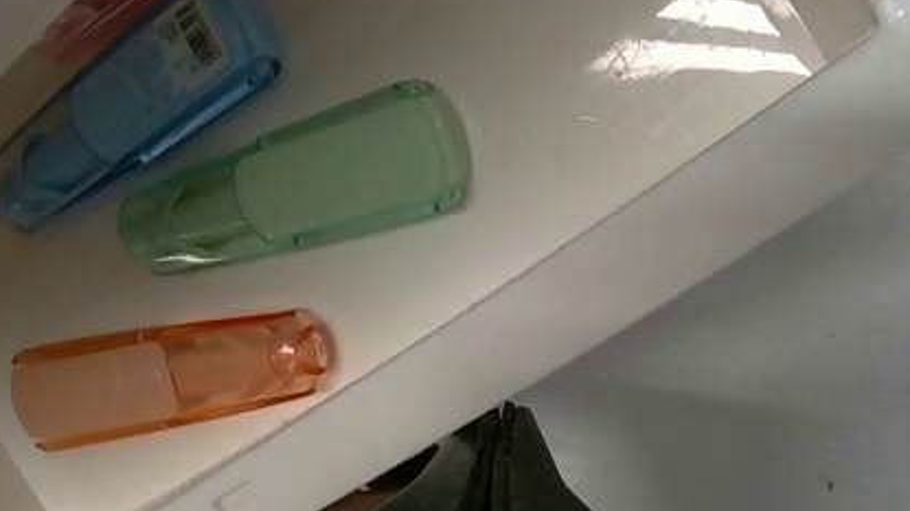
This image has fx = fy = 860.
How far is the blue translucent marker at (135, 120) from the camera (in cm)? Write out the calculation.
Actual span ≈ 2.5 cm
Endpoints: (94, 59), (159, 156)
Span in pixels = √((159 − 94)² + (156 − 59)²) = 117 px
Distance = focal length × actual span ÷ span in pixels = 860 × 2.5 ÷ 117 = 18.4 cm
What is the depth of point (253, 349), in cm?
19.5
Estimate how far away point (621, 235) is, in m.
0.114
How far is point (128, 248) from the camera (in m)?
0.210
